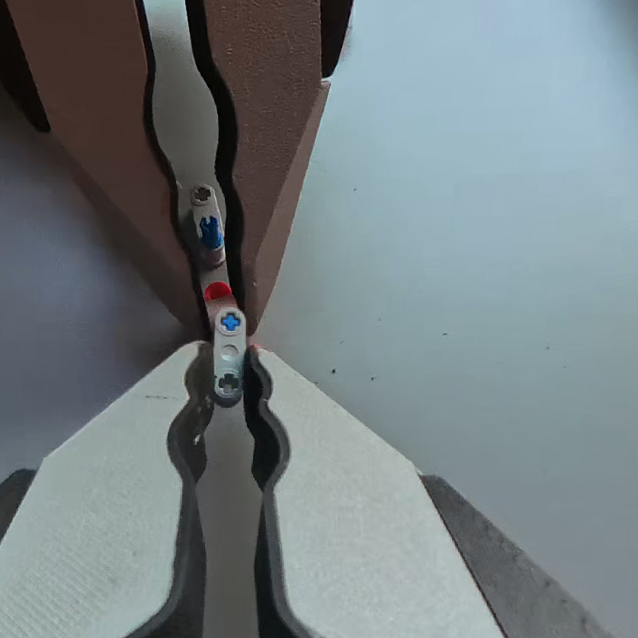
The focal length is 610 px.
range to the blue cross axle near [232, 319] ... 15.2 centimetres
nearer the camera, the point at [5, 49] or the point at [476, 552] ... the point at [476, 552]
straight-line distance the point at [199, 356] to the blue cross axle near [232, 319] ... 2.9 centimetres
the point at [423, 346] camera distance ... 17.6 centimetres
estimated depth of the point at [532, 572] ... 8.0 centimetres
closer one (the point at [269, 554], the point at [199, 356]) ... the point at [269, 554]
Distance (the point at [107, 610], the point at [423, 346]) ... 12.5 centimetres
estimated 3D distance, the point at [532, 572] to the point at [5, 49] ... 13.2 centimetres
